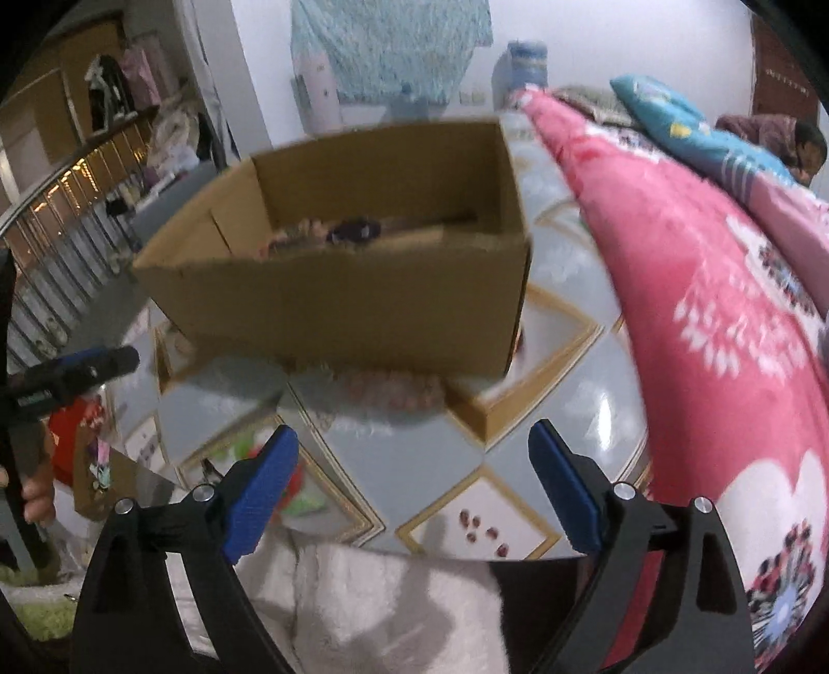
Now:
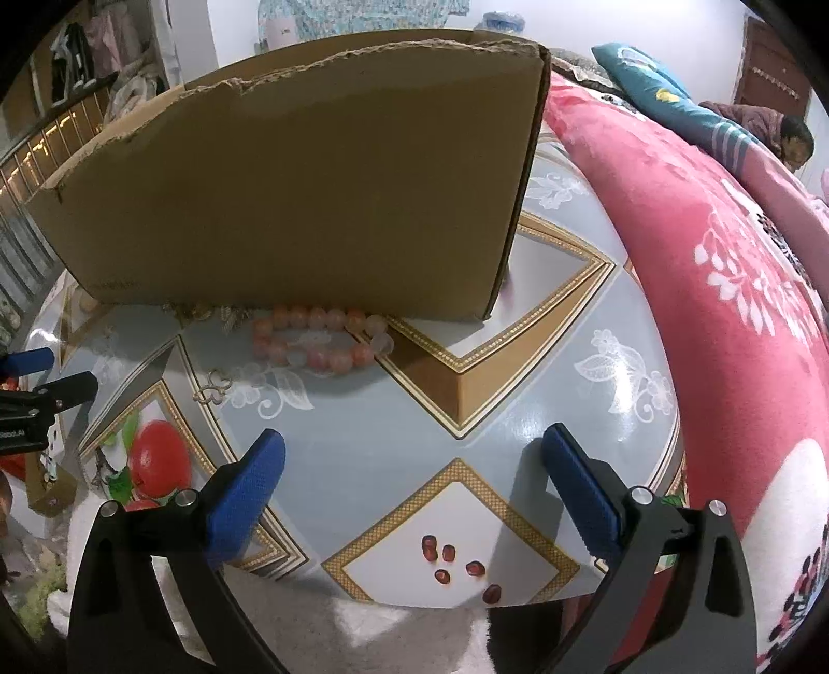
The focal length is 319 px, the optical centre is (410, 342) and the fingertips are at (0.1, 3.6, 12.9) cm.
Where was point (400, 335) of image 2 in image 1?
[449, 387]
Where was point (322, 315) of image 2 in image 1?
[397, 375]
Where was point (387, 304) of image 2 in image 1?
[439, 368]
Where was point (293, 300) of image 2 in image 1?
[376, 365]
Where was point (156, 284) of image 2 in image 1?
[263, 345]
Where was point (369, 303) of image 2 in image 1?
[427, 367]
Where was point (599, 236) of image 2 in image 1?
[595, 303]
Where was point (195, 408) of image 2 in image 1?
[308, 434]
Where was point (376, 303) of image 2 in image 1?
[432, 367]
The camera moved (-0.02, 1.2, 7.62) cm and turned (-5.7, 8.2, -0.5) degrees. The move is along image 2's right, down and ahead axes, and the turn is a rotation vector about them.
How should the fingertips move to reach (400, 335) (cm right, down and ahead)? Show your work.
In image 1: (449, 387)
Lens distortion: small
Without the rotation = (449, 387) rotated by (5.7, -8.2, 0.5) degrees = (403, 355)
Disparity in y = 355 - 335 = 20 px
Pixels from centre = 355 - 342 = 13 px
Depth = (focal length · move down - pixels from centre · move ahead) / disparity = (319 · 1.2 - 13 · 7.62) / 20 = (382.8 - 99.06) / 20 = 283.74 / 20 = 14.2 cm
Right of the camera = (x - centre x) · depth / focal length = (400 - 410) · 14.2 / 319 = -0.4 cm
Down from the camera = (y - centre y) · depth / focal length = (335 - 342) · 14.2 / 319 = -0.3 cm
Offset = (right, down, depth) - fingertips = (-0.4, -0.3, 14.2) - (0.1, 3.6, 12.9) = (-0.5, -3.9, 1.3) cm
Between the fingers? no
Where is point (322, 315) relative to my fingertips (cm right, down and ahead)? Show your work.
In image 1: (397, 375)
Lens distortion: too large to triangulate
Depth ≈ 14.0 cm
Right of the camera = (x - centre x) · depth / focal length = (322 - 410) · 14.0 / 319 = -3.9 cm
Down from the camera = (y - centre y) · depth / focal length = (315 - 342) · 14.0 / 319 = -1.2 cm
Offset = (right, down, depth) - fingertips = (-3.9, -1.2, 14.0) - (0.1, 3.6, 12.9) = (-4.0, -4.8, 1.1) cm
Between the fingers? no
